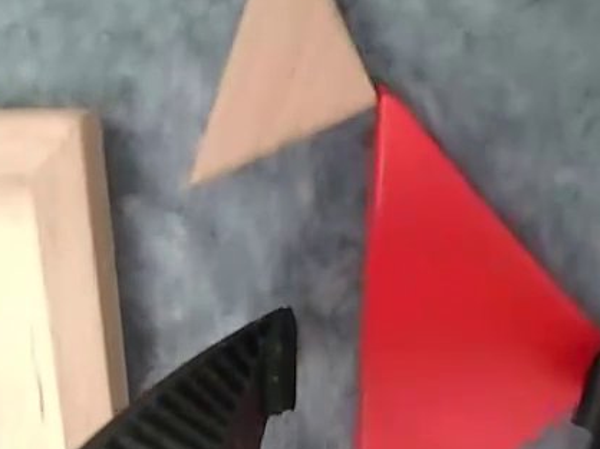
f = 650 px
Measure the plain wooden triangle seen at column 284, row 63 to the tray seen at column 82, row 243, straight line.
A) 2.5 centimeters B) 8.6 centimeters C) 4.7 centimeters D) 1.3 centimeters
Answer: C
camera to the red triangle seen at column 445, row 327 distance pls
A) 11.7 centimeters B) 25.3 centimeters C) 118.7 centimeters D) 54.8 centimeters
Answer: A
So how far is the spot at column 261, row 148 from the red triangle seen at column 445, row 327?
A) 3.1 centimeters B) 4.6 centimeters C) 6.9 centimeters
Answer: B
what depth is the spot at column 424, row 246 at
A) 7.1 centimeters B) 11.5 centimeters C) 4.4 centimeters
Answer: B
